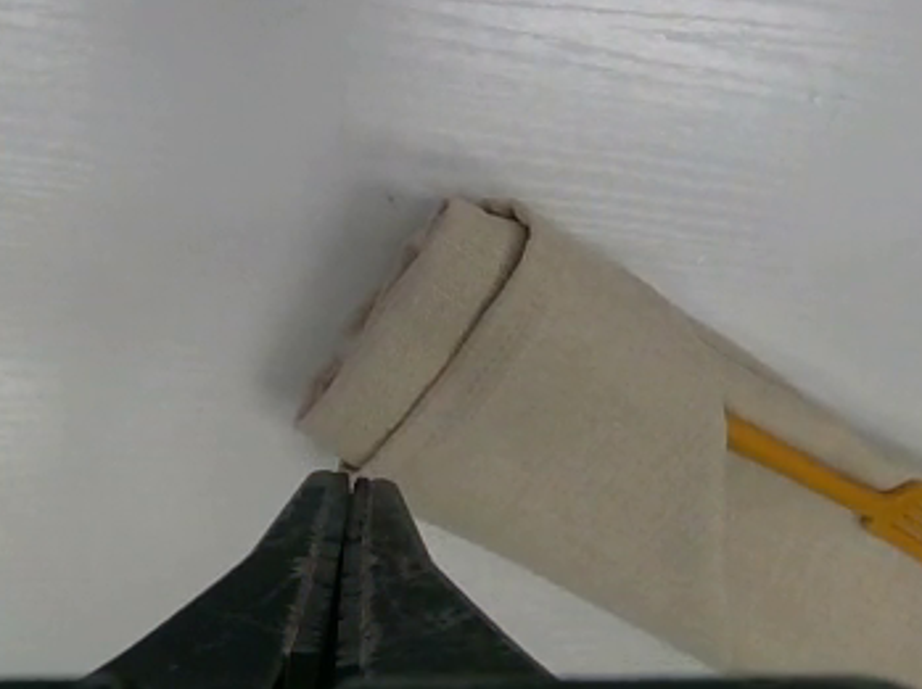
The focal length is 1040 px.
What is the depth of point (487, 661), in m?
0.082
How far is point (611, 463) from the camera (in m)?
0.275
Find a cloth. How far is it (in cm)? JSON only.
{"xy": [534, 394], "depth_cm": 26.1}
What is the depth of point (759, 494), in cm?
29.8
